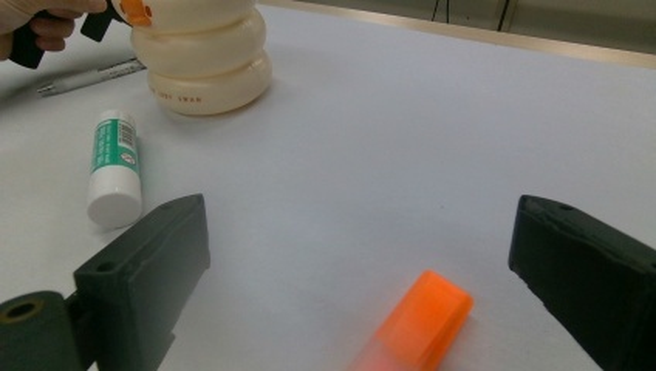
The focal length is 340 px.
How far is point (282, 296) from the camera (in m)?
0.155
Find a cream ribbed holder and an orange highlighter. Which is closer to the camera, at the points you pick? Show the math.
Cream ribbed holder: pixel (198, 37), depth ~ 22.8 cm
Orange highlighter: pixel (409, 345), depth ~ 12.3 cm
Compare the depths: 12.3 < 22.8
Answer: orange highlighter
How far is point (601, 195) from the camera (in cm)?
18.9
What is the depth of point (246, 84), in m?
0.263
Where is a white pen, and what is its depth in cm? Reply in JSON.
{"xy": [90, 78], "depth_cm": 32.3}
